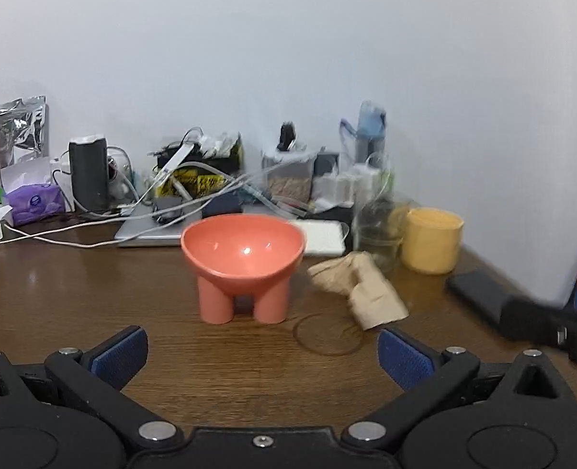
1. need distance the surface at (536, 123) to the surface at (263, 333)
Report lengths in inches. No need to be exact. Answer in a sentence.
In the real scene, the surface at (536, 123) and the surface at (263, 333) are separated by 42 inches, point to point.
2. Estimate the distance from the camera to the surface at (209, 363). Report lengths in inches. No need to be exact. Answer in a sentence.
In camera coordinates, the surface at (209, 363) has a depth of 12 inches.
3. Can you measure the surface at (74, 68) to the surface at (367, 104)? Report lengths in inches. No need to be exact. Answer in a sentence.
The surface at (74, 68) and the surface at (367, 104) are 28 inches apart.
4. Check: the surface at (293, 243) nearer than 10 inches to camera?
nope
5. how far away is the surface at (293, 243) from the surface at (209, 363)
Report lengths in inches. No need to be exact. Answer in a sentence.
The 3D distance between the surface at (209, 363) and the surface at (293, 243) comes to 6 inches.
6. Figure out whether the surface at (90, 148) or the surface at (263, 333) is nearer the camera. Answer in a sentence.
In the comparison between the surface at (263, 333) and the surface at (90, 148), the closer to the camera is the surface at (263, 333).
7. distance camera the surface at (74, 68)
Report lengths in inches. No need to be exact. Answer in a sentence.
The camera sees the surface at (74, 68) at a depth of 27 inches.
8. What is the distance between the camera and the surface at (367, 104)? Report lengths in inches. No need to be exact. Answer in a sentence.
The range from the camera to the surface at (367, 104) is 30 inches.
